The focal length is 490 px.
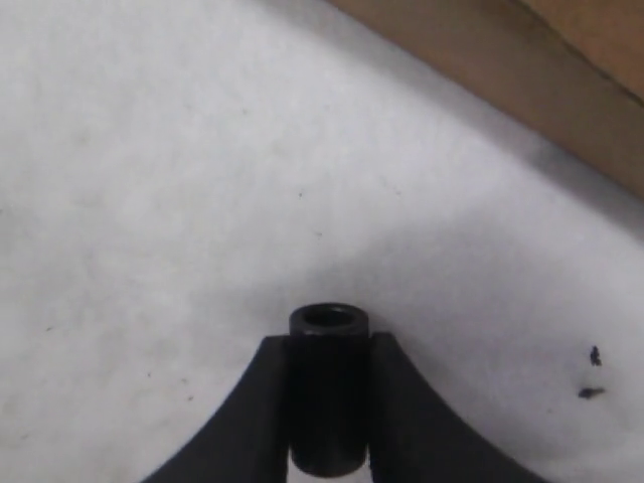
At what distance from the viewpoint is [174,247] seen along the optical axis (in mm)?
123

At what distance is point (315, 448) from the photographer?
10.4 cm

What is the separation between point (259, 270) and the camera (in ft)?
0.405

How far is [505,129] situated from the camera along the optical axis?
115 mm

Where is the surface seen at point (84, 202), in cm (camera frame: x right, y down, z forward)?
(-5.9, -0.4, 12.1)

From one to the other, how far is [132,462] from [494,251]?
112 millimetres

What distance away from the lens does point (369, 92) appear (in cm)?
11.3

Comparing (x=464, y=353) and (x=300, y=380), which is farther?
(x=464, y=353)

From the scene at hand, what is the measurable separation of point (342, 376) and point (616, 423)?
0.263 feet

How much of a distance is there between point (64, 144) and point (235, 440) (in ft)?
0.268

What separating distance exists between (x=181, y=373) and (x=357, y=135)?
0.251 feet

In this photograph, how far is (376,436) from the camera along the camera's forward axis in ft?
0.336

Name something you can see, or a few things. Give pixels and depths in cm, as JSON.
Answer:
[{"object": "short black sleeve", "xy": [329, 404], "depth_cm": 10.2}]

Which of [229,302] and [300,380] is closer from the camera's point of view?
[300,380]

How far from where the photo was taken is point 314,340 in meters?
0.100

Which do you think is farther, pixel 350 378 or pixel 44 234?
pixel 44 234

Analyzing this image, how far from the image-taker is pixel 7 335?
0.129m

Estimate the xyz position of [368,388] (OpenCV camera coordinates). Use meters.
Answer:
(0.009, 0.036, 0.106)
